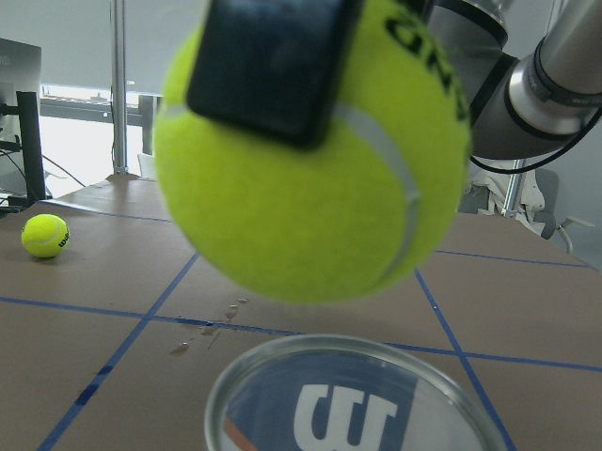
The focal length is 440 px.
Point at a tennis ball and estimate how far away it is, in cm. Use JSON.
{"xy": [326, 223], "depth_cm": 7.5}
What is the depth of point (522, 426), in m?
0.436
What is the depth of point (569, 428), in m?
0.439
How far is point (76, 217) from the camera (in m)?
0.902
